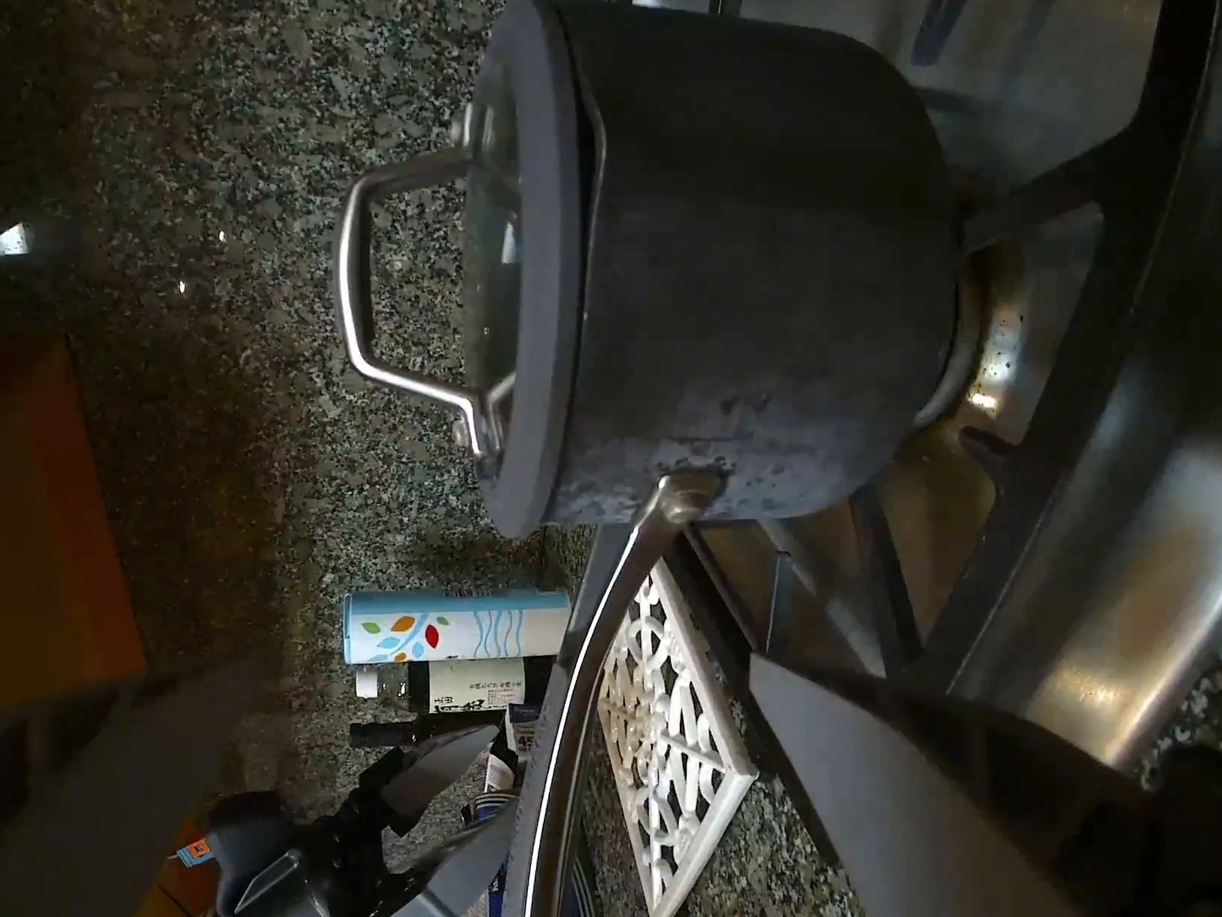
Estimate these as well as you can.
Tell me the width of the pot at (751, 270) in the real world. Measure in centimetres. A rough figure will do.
16 cm
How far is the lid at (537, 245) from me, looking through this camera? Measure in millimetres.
148 mm
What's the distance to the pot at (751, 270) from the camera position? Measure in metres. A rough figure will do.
0.15 m
